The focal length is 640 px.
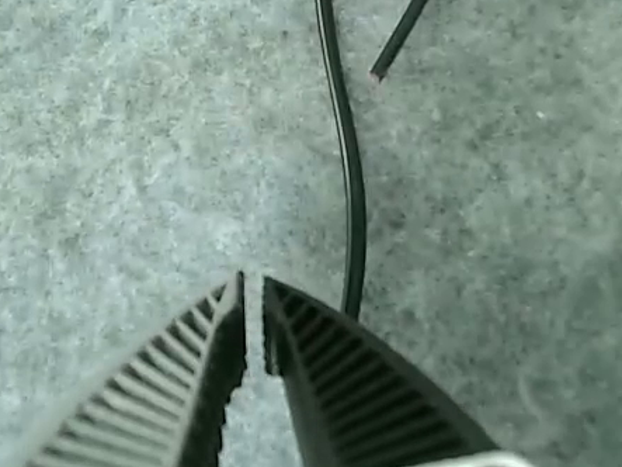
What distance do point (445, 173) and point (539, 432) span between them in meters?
0.058

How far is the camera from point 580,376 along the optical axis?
138 millimetres

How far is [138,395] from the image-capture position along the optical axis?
9.3 centimetres

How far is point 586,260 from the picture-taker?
139mm

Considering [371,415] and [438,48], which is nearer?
[371,415]

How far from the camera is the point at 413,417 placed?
0.293 feet

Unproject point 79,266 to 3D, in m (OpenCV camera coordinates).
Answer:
(-0.056, 0.008, 0.156)

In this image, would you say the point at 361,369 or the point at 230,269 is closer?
the point at 361,369

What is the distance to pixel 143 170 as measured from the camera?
155 millimetres

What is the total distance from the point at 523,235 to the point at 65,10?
0.125 m

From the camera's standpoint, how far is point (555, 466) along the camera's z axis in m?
0.138

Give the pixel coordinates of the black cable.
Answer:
(348, 168)

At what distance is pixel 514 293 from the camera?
0.141m

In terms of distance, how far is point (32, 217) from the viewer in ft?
0.520

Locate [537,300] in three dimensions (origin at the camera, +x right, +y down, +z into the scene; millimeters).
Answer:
(49, 14, 140)

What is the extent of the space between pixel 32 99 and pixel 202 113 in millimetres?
45
